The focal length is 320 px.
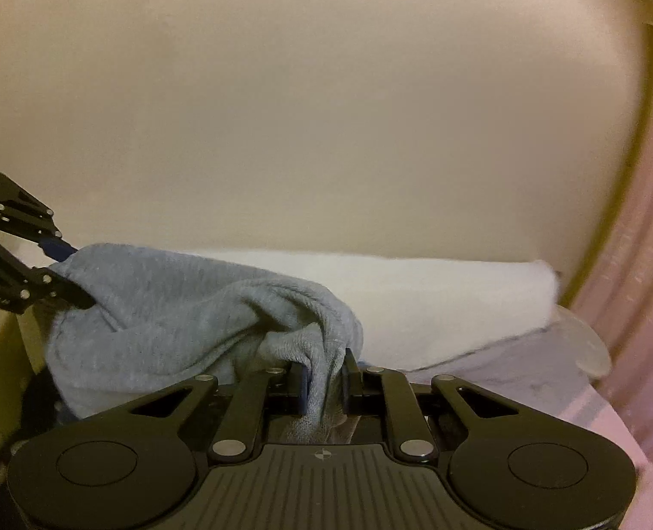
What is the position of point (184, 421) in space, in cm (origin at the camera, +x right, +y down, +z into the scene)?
(-3.3, 3.6, 6.2)

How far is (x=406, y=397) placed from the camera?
79 millimetres

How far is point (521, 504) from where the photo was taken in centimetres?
3.5

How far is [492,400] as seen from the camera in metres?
0.07

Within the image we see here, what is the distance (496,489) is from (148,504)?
0.196 ft

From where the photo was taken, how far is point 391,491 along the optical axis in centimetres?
4.4

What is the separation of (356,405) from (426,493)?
49 mm

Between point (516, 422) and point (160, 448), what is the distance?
7.9 centimetres

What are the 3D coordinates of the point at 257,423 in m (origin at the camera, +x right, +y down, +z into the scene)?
(-0.015, 0.036, 0.065)

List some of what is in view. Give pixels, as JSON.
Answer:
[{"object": "grey pants", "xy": [173, 308]}]

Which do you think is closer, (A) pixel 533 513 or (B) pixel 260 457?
(A) pixel 533 513

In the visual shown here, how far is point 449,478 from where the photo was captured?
4.6 cm

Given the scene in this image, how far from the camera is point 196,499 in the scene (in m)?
0.04

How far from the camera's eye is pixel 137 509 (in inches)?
1.30

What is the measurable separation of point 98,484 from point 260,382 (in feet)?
0.18

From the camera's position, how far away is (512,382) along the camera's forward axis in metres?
0.73
